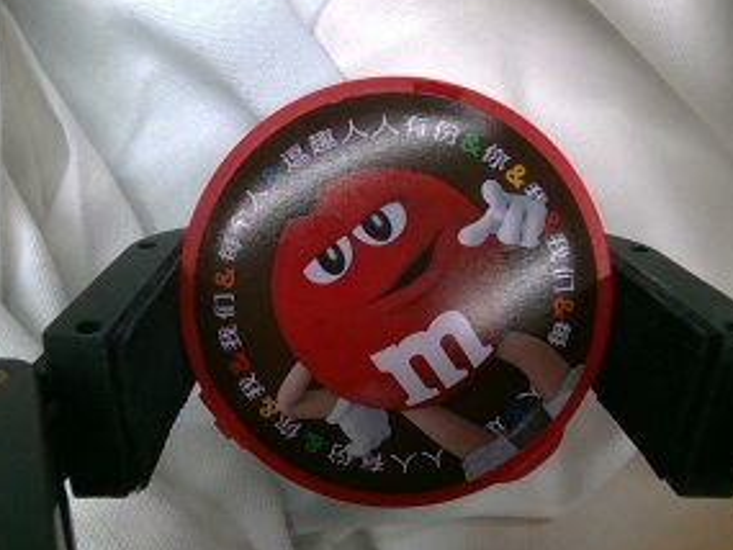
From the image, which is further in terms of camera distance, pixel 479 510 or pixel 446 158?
pixel 479 510

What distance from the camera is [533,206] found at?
83 mm

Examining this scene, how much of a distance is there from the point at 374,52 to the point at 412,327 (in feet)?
0.330

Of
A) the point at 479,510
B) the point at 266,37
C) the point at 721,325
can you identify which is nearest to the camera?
the point at 721,325

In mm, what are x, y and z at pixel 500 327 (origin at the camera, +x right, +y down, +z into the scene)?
(20, 8, 84)

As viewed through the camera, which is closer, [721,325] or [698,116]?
[721,325]

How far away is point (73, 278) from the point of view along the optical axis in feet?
0.458

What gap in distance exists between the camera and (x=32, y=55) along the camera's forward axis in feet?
0.509

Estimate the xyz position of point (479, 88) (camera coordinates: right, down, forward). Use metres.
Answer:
(0.031, -0.051, 0.153)

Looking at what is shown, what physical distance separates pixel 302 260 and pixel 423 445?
0.110 feet

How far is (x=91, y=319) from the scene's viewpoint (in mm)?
70

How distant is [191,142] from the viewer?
0.162 m

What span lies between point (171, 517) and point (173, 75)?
0.395ft

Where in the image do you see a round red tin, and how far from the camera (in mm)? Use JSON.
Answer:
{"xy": [397, 296], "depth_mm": 83}

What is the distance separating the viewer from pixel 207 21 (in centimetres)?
15.4

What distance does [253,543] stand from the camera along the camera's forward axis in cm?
10.7

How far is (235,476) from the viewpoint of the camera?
0.116m

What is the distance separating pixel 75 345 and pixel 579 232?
0.070m
